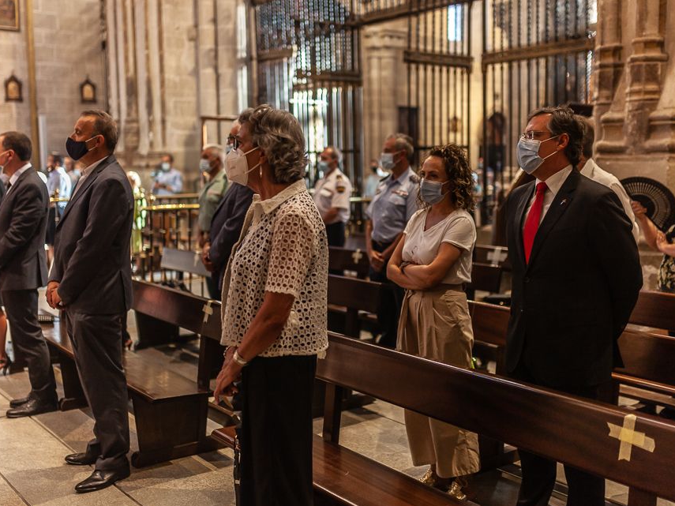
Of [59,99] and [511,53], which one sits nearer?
[511,53]

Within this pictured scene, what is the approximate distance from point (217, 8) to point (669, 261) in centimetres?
1055

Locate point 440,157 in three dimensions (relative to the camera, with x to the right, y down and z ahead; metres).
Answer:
(0.48, -0.44, 3.44)

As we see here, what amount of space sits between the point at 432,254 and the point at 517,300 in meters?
0.65

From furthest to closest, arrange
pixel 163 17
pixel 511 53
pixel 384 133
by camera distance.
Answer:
pixel 384 133, pixel 163 17, pixel 511 53

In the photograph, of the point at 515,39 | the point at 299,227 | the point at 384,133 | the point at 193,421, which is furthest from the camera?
the point at 515,39

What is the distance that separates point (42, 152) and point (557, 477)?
1550 centimetres

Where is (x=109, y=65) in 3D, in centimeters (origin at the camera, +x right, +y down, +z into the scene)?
(-456, -374, 1483)

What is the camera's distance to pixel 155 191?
13201 millimetres

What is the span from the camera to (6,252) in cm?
461

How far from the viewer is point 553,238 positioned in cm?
262

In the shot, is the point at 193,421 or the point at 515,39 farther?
the point at 515,39

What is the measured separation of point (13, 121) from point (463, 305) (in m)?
16.4

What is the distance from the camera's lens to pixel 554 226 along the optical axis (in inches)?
103

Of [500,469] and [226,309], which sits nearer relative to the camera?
[226,309]

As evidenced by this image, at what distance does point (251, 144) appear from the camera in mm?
2451

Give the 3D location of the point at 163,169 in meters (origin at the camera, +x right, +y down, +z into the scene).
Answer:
(-3.11, -1.50, 13.30)

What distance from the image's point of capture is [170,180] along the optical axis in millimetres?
13151

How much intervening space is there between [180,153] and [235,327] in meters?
11.7

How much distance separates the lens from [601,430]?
2177 millimetres

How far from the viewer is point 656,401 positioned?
4024mm

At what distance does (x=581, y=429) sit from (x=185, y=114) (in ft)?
40.4

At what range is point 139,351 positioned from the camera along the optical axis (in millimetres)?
6208
